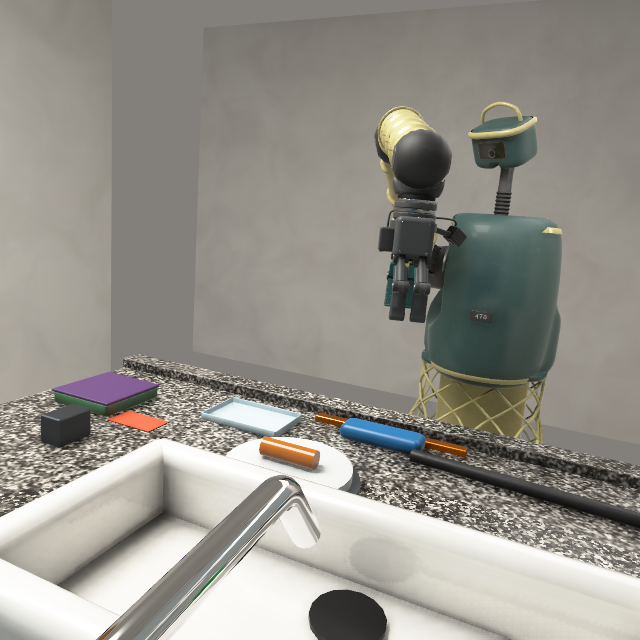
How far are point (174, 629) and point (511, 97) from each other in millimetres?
3682

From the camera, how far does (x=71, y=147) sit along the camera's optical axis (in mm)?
3076

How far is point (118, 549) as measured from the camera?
54.6 centimetres

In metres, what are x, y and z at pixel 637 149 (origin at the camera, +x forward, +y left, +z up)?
(3.090, -1.844, 0.990)

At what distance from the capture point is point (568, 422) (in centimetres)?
345.2

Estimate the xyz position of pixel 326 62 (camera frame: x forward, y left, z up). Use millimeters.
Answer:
(3777, -46, 1827)

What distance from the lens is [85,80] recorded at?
3095mm

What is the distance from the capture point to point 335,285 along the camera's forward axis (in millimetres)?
3989

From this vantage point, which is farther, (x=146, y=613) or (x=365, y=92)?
(x=365, y=92)

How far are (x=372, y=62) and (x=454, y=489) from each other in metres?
3.521

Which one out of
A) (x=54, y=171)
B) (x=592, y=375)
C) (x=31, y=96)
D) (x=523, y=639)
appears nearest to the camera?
(x=523, y=639)

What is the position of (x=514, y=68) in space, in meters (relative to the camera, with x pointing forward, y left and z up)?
(3.293, -1.204, 1.556)

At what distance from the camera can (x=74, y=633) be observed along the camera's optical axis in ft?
1.128

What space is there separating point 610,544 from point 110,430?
72.8cm

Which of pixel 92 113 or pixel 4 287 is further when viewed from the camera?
pixel 92 113

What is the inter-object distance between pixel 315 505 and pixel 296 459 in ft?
0.573

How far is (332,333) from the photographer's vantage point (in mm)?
4054

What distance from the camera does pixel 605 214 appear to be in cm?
320.2

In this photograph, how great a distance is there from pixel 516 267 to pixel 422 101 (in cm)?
247.5

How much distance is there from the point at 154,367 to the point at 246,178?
325.8 centimetres

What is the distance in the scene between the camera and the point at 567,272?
3331 millimetres

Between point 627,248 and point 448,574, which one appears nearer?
point 448,574

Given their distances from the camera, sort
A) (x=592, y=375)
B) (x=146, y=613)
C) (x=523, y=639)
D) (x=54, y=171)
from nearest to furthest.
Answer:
(x=146, y=613) < (x=523, y=639) < (x=54, y=171) < (x=592, y=375)
